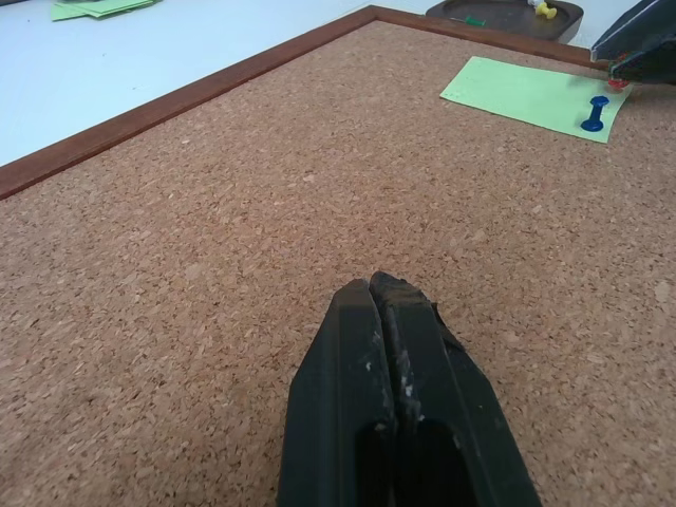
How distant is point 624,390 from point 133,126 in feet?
0.642

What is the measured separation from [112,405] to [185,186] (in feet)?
0.266

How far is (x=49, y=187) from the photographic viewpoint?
0.151m

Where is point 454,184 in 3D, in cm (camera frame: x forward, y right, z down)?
(14.5, 4.1, -2.5)

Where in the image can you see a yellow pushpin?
(545,10)

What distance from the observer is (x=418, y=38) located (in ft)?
0.796

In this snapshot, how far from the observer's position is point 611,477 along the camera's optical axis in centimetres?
8.0

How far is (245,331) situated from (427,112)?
128mm

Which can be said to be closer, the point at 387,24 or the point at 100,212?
the point at 100,212

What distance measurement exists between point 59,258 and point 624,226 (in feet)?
0.575

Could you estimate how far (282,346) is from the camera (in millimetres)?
102

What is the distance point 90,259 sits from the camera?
12.5 centimetres

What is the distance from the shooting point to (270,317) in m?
0.108

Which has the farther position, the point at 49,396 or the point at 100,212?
the point at 100,212

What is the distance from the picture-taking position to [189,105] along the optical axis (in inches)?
7.48

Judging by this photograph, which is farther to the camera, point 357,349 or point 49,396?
point 49,396

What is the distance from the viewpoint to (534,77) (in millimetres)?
202

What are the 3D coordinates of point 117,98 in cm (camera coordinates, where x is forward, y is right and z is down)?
(22.1, -11.8, -8.6)
